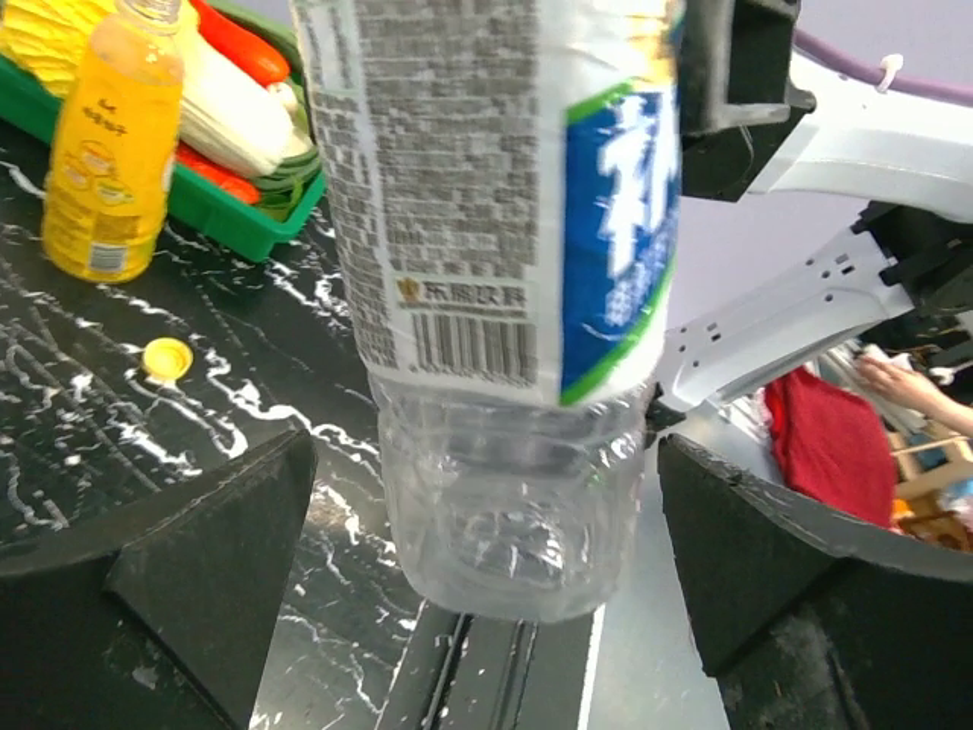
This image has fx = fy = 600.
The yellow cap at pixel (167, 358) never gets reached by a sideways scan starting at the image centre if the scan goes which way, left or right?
Right

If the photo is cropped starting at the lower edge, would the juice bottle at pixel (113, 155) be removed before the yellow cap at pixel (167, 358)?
No

